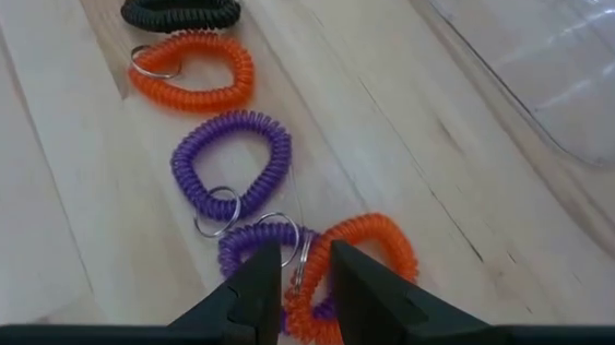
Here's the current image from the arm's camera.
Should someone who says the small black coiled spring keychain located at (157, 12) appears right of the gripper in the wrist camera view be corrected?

yes

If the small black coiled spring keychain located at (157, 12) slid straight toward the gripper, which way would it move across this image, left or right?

right

